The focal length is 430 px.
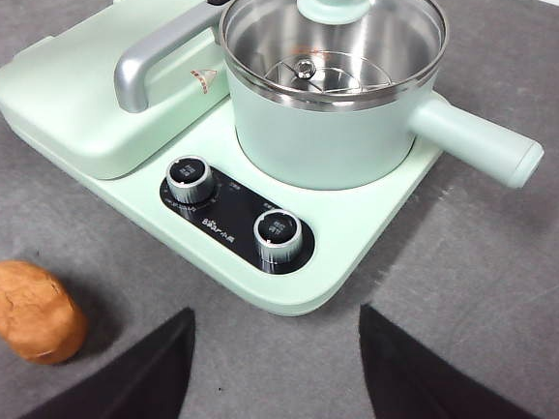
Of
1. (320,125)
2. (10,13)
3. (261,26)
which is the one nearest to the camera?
(320,125)

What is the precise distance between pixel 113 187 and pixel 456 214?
0.291 m

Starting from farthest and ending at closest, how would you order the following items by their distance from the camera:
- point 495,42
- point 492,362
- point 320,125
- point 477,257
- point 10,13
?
point 10,13 > point 495,42 > point 477,257 > point 492,362 > point 320,125

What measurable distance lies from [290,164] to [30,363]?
242 millimetres

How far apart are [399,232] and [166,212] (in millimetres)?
197

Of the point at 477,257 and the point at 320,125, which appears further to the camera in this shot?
the point at 477,257

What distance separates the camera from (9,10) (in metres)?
0.628

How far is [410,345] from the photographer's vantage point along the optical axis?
0.096 metres

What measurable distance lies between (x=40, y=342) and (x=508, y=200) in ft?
1.282

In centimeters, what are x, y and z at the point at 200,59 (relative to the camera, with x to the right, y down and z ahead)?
(-6.7, -12.7, 37.3)

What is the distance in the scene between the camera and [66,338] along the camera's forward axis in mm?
294

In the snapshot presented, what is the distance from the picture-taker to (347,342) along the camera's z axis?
0.323 meters

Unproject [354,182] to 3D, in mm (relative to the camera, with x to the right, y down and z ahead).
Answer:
(57, -21, 332)

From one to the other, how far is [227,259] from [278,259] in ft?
0.118

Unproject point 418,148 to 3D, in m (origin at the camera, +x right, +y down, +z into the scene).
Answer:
(0.114, -0.050, 0.361)

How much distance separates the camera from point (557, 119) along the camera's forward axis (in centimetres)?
45.5

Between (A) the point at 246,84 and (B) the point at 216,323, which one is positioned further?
(B) the point at 216,323

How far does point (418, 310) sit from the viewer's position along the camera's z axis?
0.336 metres

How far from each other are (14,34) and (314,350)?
0.577m

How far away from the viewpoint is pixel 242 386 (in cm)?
30.5

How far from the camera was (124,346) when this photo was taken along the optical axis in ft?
1.066

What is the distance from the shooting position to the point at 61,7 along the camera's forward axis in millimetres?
624

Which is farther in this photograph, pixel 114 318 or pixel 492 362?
pixel 114 318
